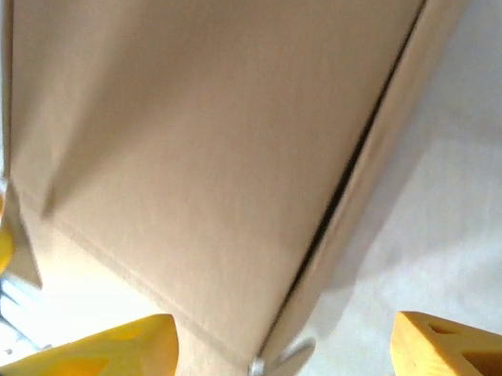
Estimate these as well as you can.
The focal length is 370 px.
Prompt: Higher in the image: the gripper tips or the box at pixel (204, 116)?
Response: The box at pixel (204, 116)

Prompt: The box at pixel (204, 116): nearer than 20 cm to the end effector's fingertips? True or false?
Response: True

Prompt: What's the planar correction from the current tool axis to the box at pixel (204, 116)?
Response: Left 2.5 cm / up 4.2 cm

